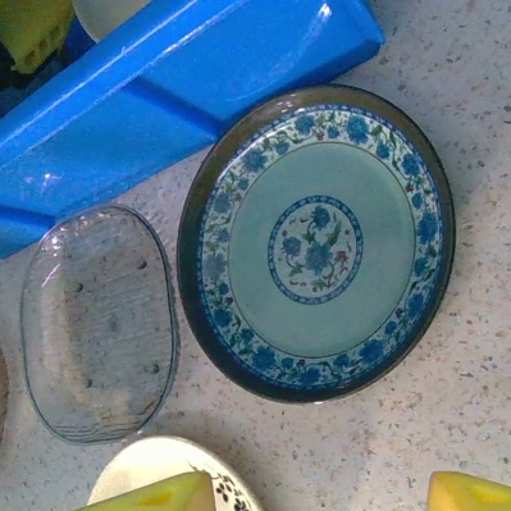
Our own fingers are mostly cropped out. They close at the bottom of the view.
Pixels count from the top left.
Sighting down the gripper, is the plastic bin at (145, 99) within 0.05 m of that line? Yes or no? No.
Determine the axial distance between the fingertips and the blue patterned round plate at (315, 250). 0.17 m.
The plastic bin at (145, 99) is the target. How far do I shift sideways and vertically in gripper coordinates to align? Left by 0.08 m, up by 0.06 m.
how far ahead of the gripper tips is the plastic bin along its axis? 0.17 m.
